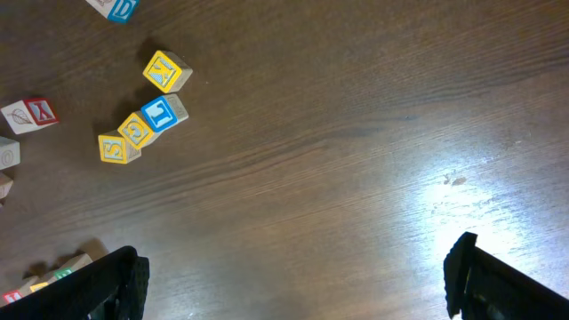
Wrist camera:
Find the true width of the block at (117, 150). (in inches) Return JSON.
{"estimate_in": 1.4}
